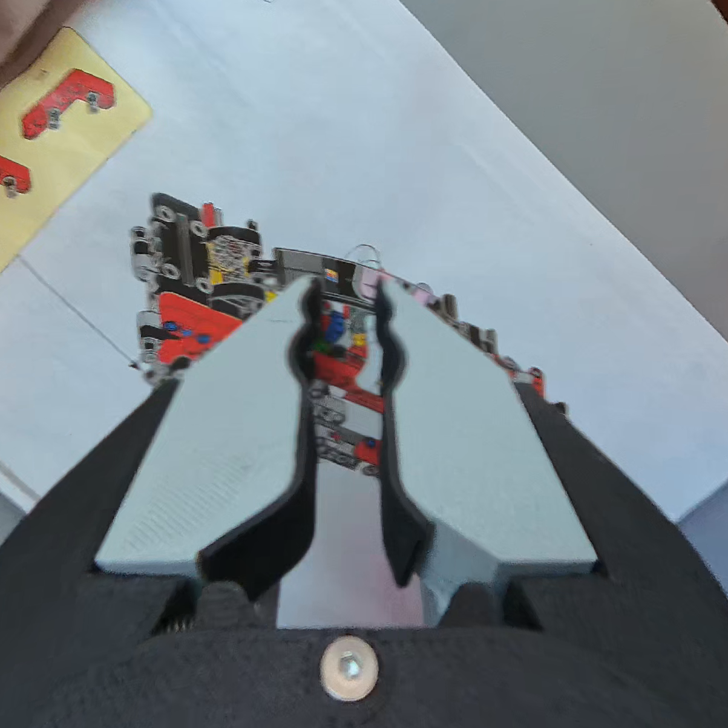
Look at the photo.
the spot at pixel 476,584 depth (from camera) (millimetres):
63
estimated depth of the spot at pixel 66,35 (millimetres):
136
the spot at pixel 573,72 depth value (millimetres):
148
